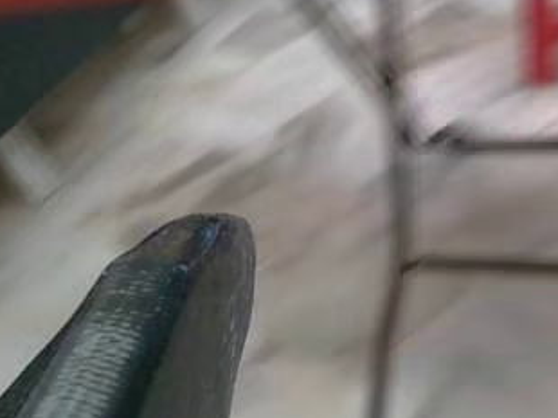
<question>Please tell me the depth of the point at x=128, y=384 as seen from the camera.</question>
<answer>Roughly 63 millimeters from the viewpoint.</answer>
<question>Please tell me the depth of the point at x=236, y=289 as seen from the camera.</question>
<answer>Roughly 95 millimeters from the viewpoint.</answer>
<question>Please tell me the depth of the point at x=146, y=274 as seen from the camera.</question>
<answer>Roughly 76 millimeters from the viewpoint.</answer>
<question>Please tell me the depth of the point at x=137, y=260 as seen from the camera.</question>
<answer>Roughly 80 millimeters from the viewpoint.</answer>
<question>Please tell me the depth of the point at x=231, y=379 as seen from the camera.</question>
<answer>Roughly 95 millimeters from the viewpoint.</answer>
